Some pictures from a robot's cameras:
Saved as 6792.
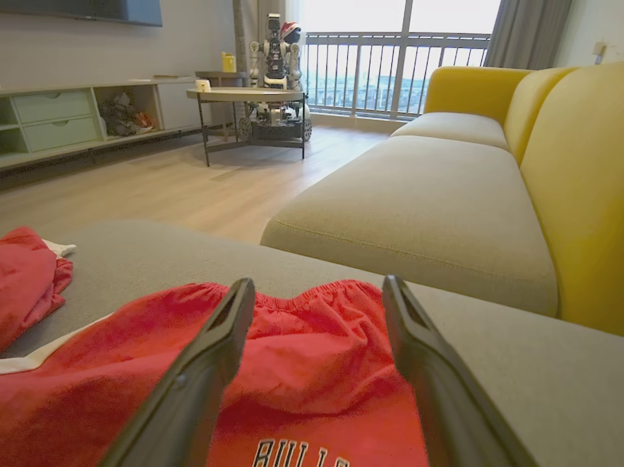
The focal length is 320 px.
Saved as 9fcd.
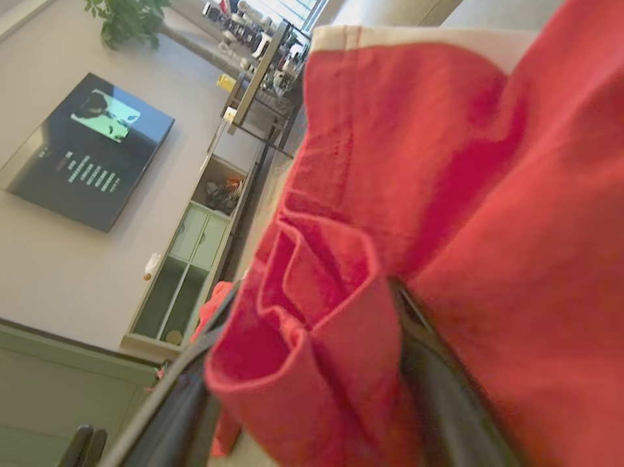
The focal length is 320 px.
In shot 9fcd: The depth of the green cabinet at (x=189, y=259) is 215.8 centimetres.
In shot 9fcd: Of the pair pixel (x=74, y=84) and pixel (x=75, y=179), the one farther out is pixel (x=74, y=84).
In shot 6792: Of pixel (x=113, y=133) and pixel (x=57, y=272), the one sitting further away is pixel (x=113, y=133).
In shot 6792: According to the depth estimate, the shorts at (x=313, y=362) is 21.1 centimetres from the camera.
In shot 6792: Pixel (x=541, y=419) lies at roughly 22.9 centimetres from the camera.
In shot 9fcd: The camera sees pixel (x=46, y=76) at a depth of 254.4 centimetres.
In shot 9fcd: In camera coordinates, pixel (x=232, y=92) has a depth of 296.6 centimetres.
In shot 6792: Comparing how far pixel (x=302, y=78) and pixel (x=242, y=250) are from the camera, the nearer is pixel (x=242, y=250).
